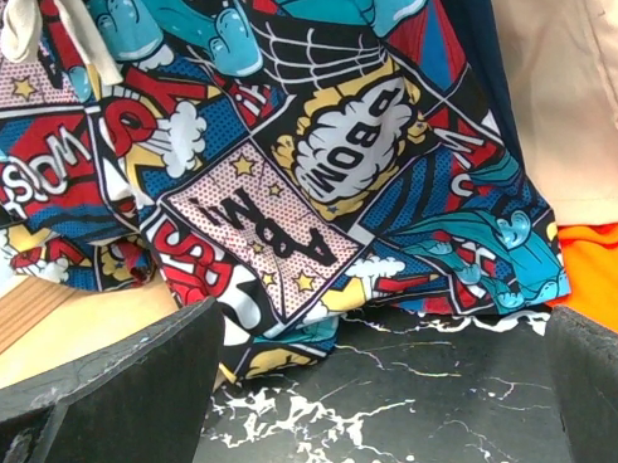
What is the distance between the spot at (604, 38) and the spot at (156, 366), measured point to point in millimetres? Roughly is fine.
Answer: 409
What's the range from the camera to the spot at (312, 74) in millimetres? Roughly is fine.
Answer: 367
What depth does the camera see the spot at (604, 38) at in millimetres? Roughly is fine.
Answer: 385
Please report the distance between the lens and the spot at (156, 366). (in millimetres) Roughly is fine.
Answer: 114
